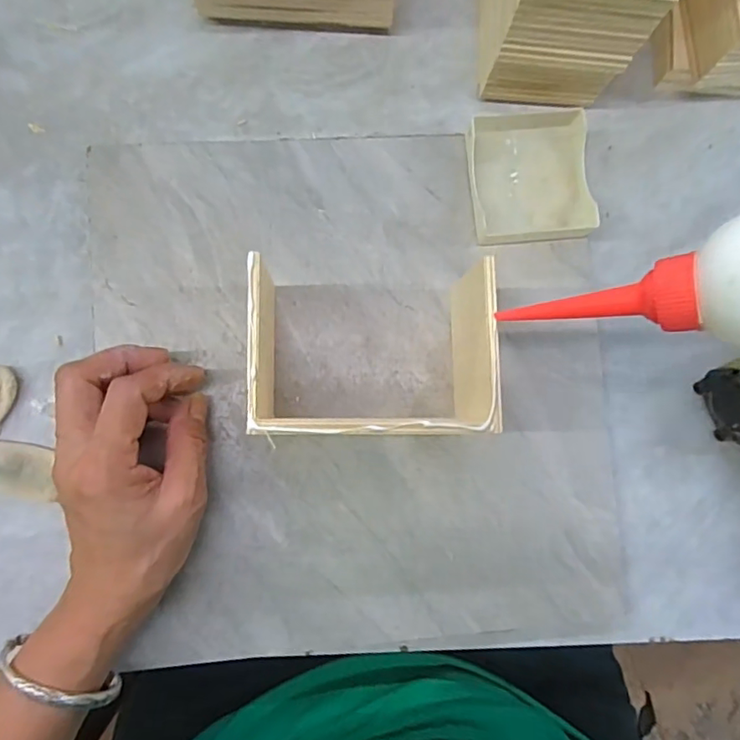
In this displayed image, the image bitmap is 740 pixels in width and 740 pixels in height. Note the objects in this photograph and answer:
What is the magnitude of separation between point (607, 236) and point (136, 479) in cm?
31.0

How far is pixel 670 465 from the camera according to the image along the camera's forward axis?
1.121ft

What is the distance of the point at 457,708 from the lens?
0.33 m

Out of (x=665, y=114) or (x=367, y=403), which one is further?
(x=665, y=114)

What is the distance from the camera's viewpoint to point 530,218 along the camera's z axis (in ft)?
1.11

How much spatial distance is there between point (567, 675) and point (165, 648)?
0.876ft

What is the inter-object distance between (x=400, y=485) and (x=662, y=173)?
0.876 ft

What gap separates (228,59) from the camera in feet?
1.13

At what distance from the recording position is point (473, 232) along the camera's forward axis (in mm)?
335

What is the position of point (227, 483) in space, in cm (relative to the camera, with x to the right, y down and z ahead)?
(-8.2, 6.6, 31.4)

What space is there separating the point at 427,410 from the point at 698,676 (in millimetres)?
1066

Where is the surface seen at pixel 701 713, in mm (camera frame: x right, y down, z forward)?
(623, 645, 1020)

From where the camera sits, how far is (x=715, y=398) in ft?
1.08

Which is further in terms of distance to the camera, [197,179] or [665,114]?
[665,114]

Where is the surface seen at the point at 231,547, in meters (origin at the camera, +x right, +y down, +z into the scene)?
(-0.079, 0.102, 0.311)

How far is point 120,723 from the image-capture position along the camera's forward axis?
378 millimetres

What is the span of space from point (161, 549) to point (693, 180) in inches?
15.38

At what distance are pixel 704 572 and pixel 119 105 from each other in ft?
1.52

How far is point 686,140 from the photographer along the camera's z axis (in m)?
0.36

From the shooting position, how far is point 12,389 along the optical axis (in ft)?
1.03
